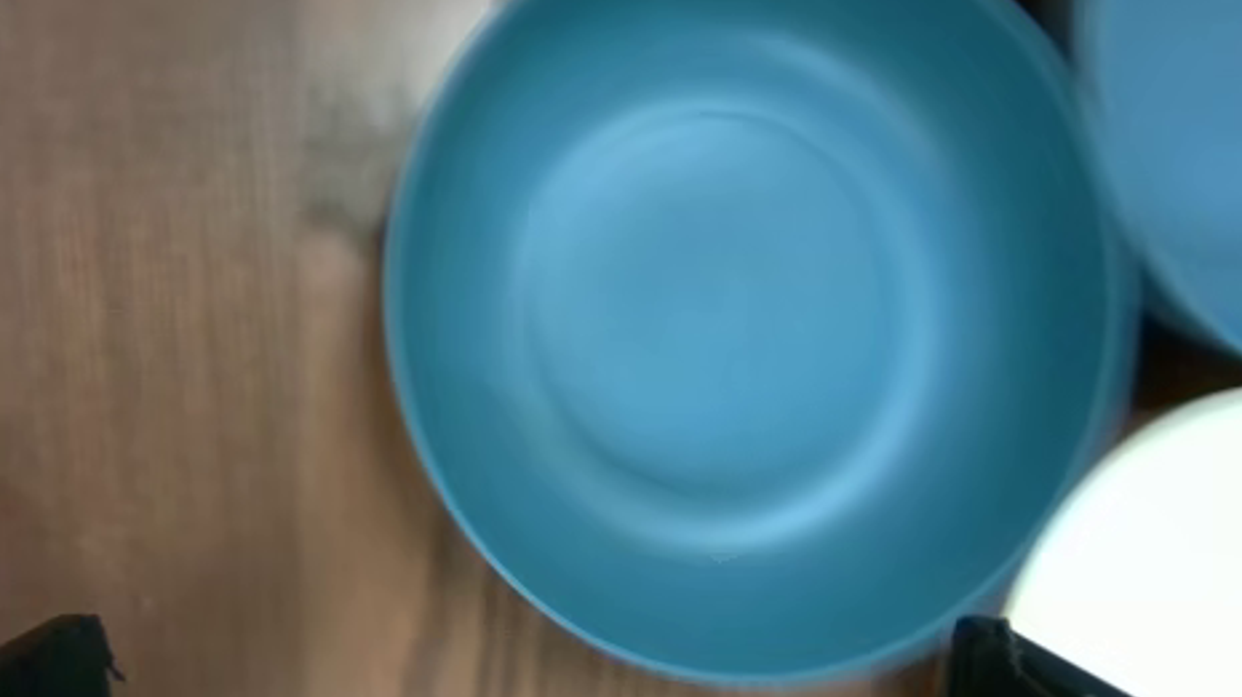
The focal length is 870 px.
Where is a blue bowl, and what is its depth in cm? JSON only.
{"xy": [762, 284], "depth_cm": 26.9}
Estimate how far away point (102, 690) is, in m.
0.096
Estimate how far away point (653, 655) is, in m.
0.224
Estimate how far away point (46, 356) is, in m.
0.235
